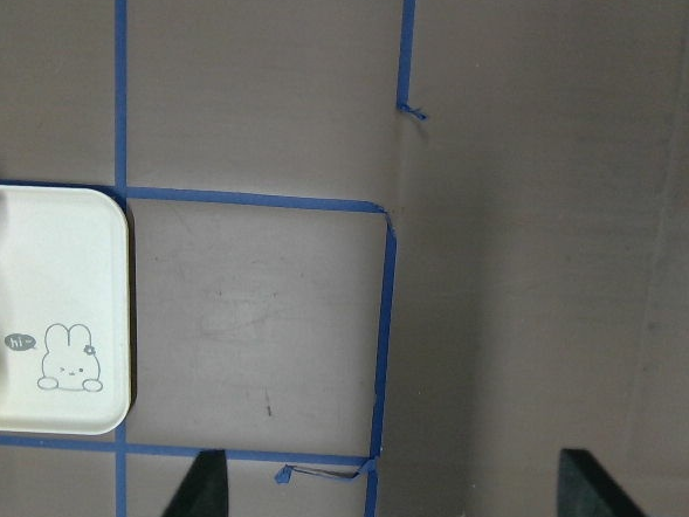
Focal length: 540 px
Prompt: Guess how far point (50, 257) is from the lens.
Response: about 0.492 meters

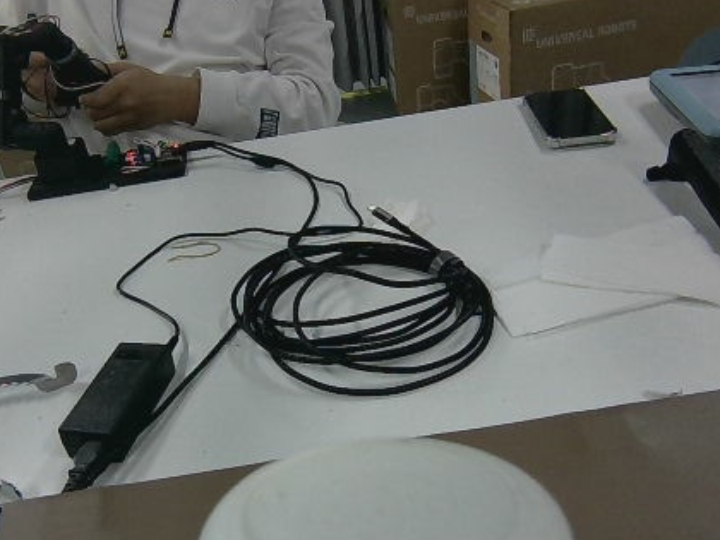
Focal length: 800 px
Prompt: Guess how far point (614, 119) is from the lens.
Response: about 0.991 meters

